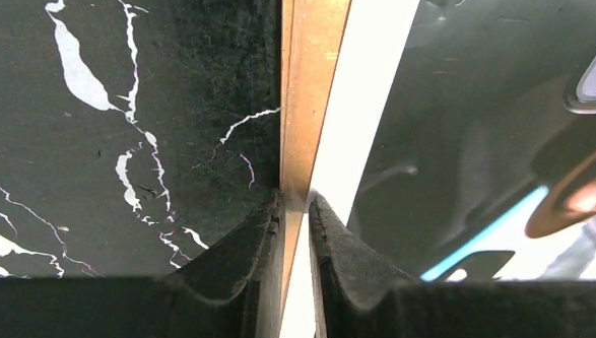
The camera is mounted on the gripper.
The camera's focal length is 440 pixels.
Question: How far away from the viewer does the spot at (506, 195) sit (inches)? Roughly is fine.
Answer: 7 in

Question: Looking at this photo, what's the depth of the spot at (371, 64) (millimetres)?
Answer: 115 mm

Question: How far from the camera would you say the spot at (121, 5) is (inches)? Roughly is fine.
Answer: 4 in

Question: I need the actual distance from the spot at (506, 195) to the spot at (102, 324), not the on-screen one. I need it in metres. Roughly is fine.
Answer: 0.16 m

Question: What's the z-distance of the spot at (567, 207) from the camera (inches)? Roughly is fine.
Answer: 7 in

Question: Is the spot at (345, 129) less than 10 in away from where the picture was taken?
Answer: Yes

